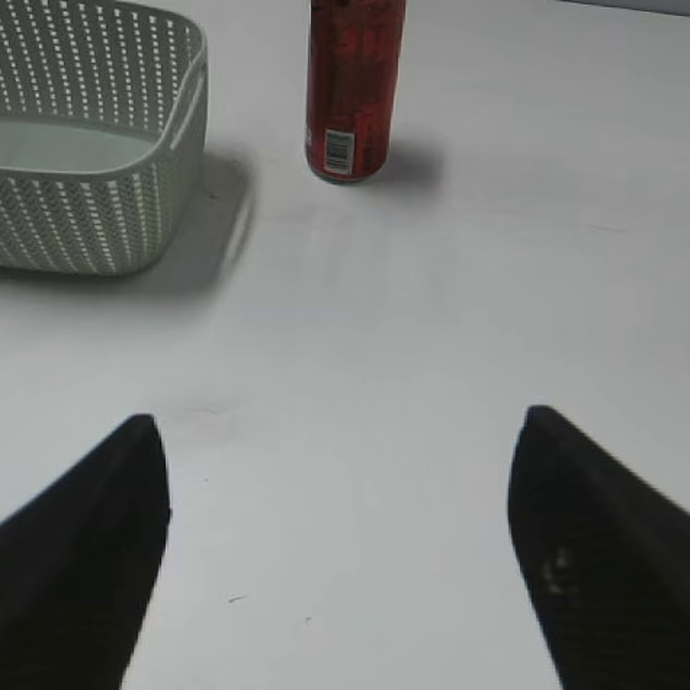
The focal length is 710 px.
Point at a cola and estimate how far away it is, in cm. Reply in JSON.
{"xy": [353, 92], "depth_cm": 41.2}
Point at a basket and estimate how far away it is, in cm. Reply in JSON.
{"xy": [42, 140], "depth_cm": 47.5}
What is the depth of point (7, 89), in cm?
45.8
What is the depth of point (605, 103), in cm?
53.2
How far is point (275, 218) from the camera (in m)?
0.443
